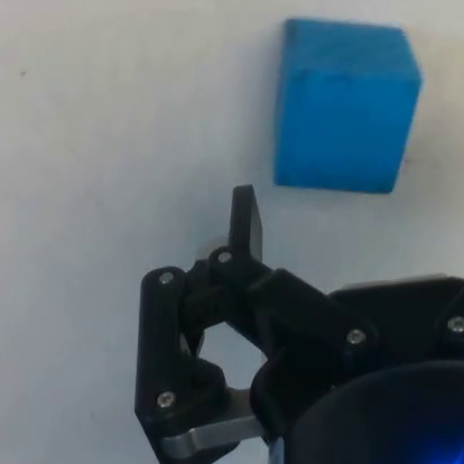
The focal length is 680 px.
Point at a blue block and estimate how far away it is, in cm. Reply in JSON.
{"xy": [350, 77], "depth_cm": 24.3}
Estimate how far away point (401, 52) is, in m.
0.261
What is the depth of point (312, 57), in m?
0.250
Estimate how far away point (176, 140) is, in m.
0.313
